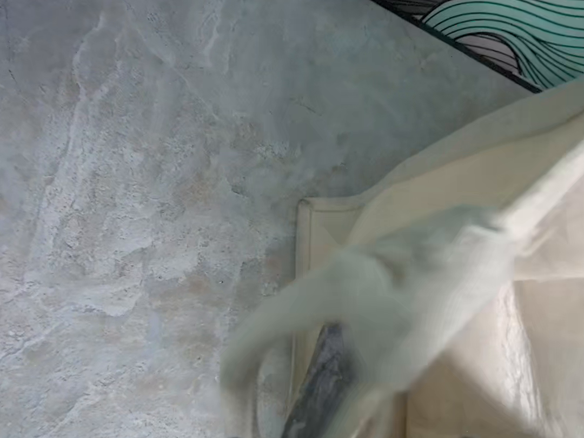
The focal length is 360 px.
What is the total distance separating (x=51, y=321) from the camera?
0.911 feet

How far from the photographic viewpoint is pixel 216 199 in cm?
32.1

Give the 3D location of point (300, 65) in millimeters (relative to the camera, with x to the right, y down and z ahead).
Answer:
(12, -137, 366)

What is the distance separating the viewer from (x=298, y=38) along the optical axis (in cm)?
37.0

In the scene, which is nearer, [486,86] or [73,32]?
[73,32]

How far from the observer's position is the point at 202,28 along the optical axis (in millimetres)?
346

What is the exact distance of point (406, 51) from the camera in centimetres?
40.8

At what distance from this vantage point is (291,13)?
1.223 feet

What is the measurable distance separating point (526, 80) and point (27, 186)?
57.1 centimetres

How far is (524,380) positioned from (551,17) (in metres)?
0.394

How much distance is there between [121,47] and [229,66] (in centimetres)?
8.2

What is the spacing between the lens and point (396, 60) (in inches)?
15.84

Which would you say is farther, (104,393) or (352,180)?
(352,180)

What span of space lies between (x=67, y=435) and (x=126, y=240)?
13.0 centimetres

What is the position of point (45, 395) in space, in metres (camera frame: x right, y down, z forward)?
(-0.164, 0.113, 0.269)

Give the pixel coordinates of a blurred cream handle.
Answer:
(346, 281)

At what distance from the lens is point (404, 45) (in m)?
0.409

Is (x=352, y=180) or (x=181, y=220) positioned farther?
(x=352, y=180)
